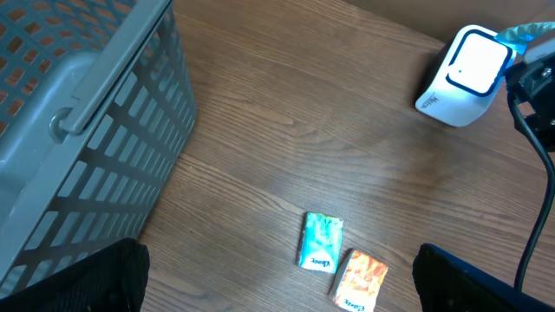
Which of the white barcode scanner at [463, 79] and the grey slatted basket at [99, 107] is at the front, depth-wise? the grey slatted basket
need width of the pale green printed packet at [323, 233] 5.3 centimetres
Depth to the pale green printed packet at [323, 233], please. 38.7 centimetres
